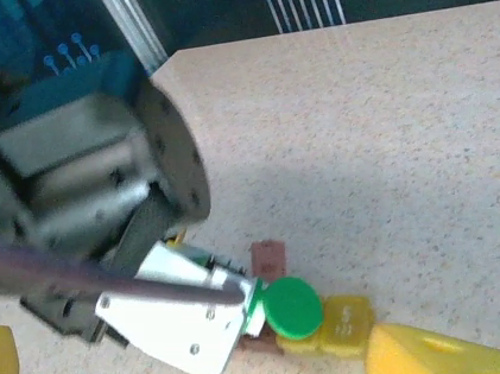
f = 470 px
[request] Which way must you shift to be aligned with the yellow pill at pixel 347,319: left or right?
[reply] That's right.
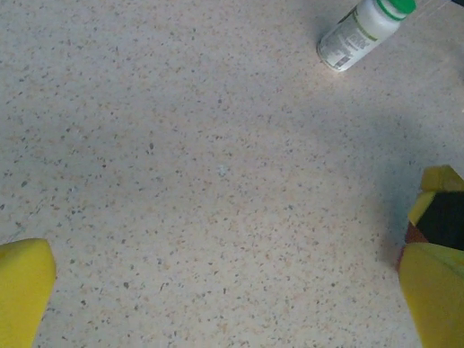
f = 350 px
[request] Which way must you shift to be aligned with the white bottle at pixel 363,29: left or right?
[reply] That's right.
